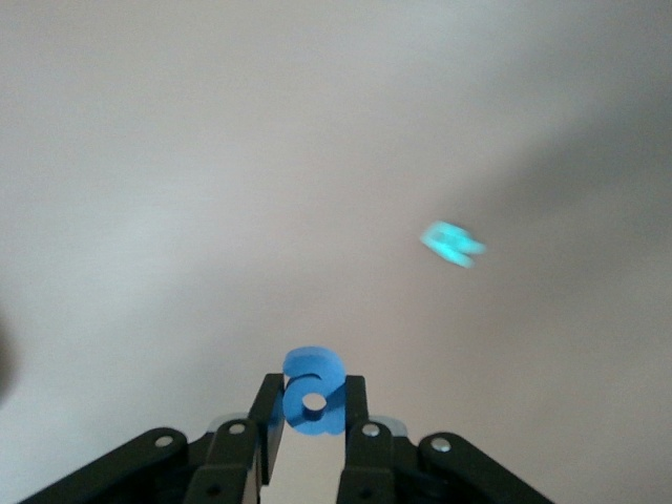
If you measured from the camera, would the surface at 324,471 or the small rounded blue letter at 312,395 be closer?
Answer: the small rounded blue letter at 312,395
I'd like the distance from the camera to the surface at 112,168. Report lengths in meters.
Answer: about 0.352 m
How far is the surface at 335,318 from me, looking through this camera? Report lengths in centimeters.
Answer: about 37.6 cm
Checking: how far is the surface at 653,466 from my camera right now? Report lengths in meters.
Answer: about 0.397 m
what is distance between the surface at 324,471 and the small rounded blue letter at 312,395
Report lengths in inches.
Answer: about 12.3 in
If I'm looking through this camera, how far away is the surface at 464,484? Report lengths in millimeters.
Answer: about 95 mm
